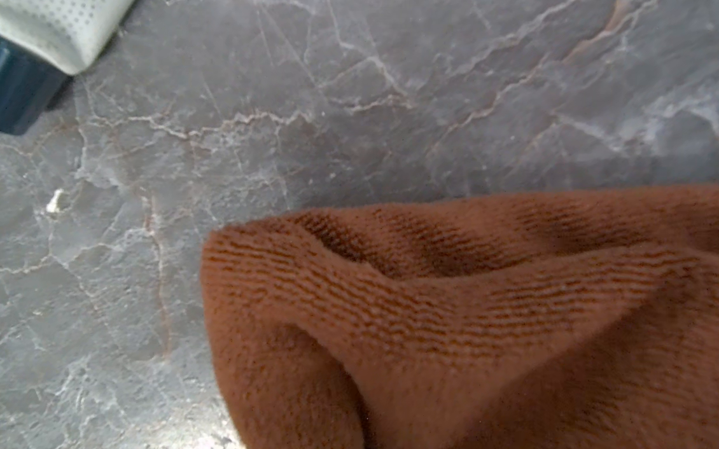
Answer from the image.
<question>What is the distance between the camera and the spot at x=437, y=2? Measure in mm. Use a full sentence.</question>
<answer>Looking through the camera, the spot at x=437, y=2 is about 105 mm away.</answer>
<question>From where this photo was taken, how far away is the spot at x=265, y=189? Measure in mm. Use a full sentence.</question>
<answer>By my estimate, the spot at x=265, y=189 is 110 mm from the camera.</answer>
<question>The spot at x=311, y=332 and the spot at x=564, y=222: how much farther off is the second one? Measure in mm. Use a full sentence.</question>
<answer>The range offset of the spot at x=564, y=222 beyond the spot at x=311, y=332 is 23 mm.</answer>
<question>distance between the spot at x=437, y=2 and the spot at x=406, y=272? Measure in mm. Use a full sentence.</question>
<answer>The spot at x=437, y=2 and the spot at x=406, y=272 are 59 mm apart.</answer>
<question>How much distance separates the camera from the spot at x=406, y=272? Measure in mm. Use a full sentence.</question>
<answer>From the lens, the spot at x=406, y=272 is about 97 mm away.</answer>
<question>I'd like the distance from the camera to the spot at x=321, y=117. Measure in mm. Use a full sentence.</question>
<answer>The z-distance from the camera to the spot at x=321, y=117 is 108 mm.</answer>
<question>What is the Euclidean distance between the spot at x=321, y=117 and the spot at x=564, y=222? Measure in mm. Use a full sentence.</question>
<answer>The vector from the spot at x=321, y=117 to the spot at x=564, y=222 has a length of 61 mm.</answer>
